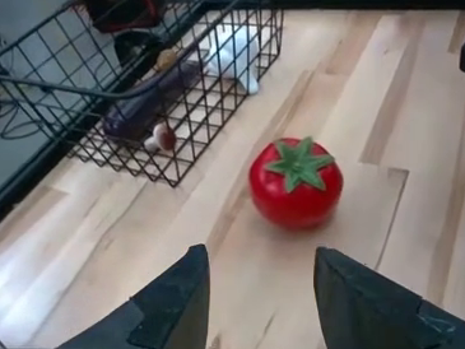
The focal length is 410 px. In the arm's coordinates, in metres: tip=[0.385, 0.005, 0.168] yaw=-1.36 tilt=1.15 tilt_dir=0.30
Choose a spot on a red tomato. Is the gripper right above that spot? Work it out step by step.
Red tomato: pixel (296, 182)
Spot straight below the gripper: below the image
Offset right in the image ≈ 0.017 m
Offset up in the image ≈ 0.145 m
Image right, in the arm's axes = (cos(yaw), sin(yaw)) = (cos(-1.36), sin(-1.36)) = (0.209, -0.978)
Image up, in the arm's axes = (-sin(yaw), cos(yaw)) = (0.978, 0.209)
Move = offset right · image right + offset up · image up = 0.017 · (0.209, -0.978) + 0.145 · (0.978, 0.209) = (0.145, 0.014) m
Goal = tip + move = (0.385, 0.005) + (0.145, 0.014) = (0.530, 0.019) m
Length of the move = √(0.145² + 0.014²) = 0.146 m
Lined up (within 0.02 m)? 0.146 ≥ 0.02, so no
